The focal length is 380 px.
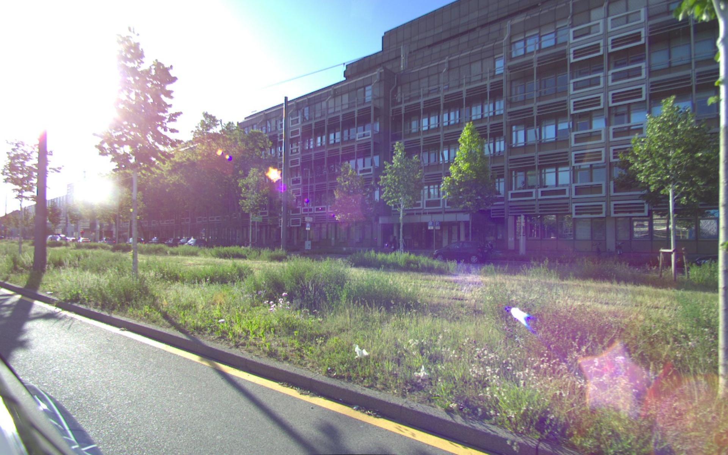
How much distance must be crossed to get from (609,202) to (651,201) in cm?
578

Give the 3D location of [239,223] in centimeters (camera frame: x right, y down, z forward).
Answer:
(-1638, -40, 5224)

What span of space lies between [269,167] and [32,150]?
1420 inches

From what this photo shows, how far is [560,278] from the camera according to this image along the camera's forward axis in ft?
38.0

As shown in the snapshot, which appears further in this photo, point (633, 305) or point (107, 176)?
point (107, 176)

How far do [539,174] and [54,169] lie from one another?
33231mm

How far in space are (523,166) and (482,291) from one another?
27753 millimetres

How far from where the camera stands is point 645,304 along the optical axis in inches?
282

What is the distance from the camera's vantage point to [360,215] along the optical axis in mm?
36589

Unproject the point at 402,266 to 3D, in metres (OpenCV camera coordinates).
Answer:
(1.79, 1.59, 15.34)

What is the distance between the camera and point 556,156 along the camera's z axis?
3160cm

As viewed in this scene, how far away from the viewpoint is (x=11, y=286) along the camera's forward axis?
1047 centimetres

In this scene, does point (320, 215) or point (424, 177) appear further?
point (320, 215)

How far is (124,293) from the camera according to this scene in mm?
7837

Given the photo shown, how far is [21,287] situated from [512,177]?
33.9 m

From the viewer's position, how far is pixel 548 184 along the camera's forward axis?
3209 cm

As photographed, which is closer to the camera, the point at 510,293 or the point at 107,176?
the point at 510,293

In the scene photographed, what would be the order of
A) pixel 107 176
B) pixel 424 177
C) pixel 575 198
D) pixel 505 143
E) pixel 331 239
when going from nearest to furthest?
pixel 424 177 < pixel 575 198 < pixel 505 143 < pixel 331 239 < pixel 107 176

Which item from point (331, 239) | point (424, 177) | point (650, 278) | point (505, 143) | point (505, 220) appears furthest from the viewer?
point (331, 239)

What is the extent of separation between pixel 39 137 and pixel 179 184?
31621mm

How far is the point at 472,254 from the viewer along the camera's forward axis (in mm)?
25601

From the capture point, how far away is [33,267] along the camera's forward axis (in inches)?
542

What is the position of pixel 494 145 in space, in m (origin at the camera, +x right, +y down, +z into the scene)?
(13.60, -7.86, 37.78)
